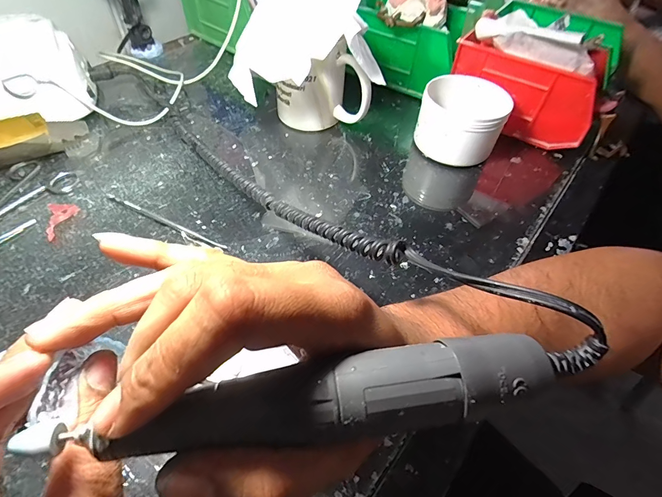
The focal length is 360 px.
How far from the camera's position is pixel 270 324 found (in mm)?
101

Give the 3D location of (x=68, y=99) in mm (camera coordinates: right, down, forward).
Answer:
(-290, -164, 403)

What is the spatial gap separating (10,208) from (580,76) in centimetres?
56.5

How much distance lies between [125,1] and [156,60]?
0.08 m

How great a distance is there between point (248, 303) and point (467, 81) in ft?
1.34

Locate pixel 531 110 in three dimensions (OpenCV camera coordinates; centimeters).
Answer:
(23.0, -15.8, 41.7)

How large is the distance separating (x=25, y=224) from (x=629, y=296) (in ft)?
1.57

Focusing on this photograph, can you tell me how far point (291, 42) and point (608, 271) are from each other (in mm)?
331

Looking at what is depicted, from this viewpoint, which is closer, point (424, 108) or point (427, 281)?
point (427, 281)

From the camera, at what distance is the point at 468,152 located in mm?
386

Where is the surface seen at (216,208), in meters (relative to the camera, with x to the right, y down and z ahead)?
(-0.111, -0.039, 0.352)

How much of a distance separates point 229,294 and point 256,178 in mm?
305

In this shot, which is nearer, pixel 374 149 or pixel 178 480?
pixel 178 480

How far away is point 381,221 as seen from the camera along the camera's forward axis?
1.152 feet

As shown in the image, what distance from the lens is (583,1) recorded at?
63.3 cm

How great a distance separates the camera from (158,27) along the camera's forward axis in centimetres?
57.3

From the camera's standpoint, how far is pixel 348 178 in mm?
387

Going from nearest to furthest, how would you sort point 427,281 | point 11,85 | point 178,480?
point 178,480 → point 427,281 → point 11,85

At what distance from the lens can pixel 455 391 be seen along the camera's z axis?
0.12m

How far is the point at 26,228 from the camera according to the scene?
322 mm

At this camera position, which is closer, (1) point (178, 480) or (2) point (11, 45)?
(1) point (178, 480)

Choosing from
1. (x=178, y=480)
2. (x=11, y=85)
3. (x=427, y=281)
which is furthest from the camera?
(x=11, y=85)

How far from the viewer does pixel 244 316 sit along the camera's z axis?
0.10 m
